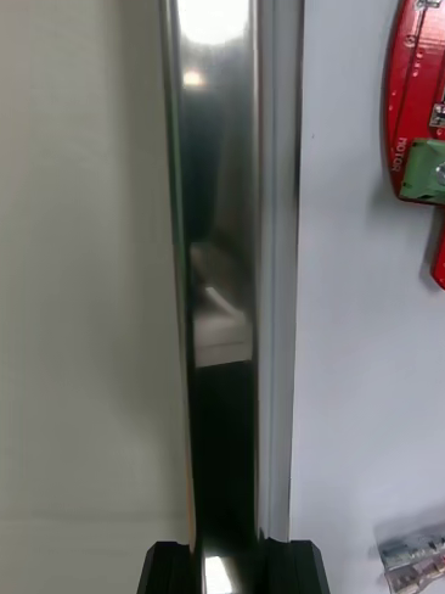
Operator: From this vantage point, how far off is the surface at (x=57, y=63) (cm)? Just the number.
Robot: 9.3
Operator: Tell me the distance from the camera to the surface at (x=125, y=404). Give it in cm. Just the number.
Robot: 11.8
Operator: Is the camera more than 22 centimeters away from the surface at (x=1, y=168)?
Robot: No.
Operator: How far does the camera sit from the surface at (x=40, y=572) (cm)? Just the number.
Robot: 13.4
